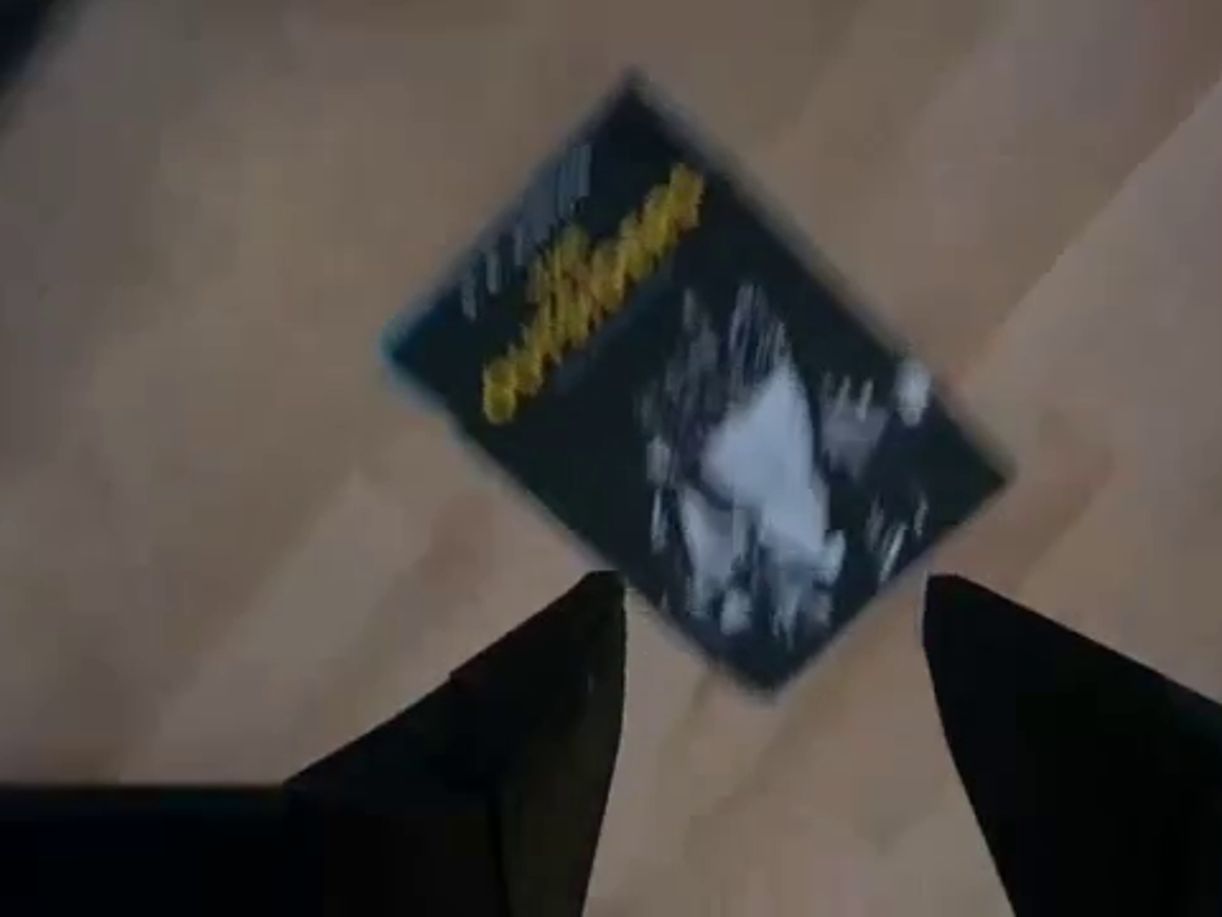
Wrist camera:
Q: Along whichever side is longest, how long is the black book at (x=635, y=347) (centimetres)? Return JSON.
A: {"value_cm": 20.6}
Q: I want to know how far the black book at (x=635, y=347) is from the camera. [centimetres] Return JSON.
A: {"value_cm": 31.3}
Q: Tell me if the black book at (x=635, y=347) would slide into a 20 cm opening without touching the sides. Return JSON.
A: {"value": true}
